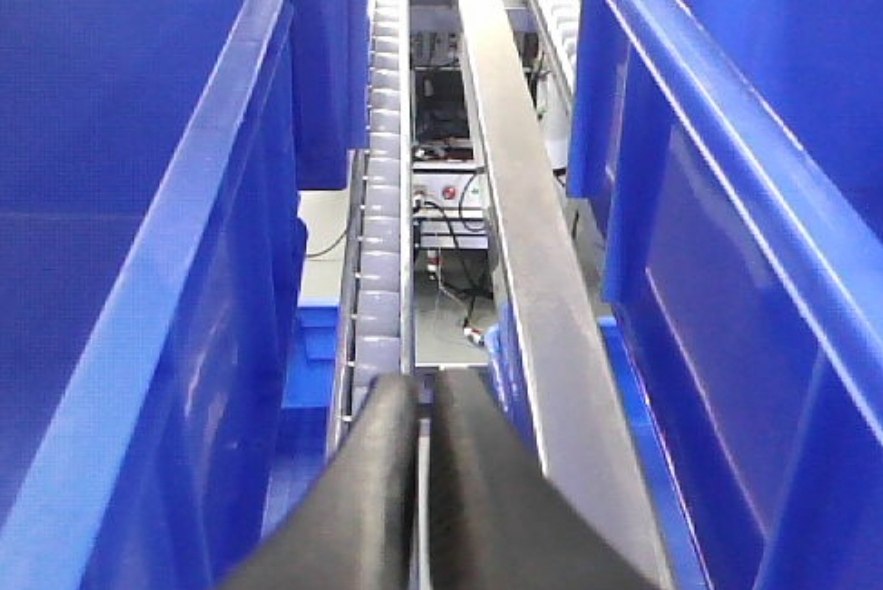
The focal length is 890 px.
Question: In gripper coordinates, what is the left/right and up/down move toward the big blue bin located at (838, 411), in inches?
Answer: right: 3.6 inches and down: 1.7 inches

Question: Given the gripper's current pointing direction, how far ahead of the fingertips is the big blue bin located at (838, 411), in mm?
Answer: approx. 67 millimeters

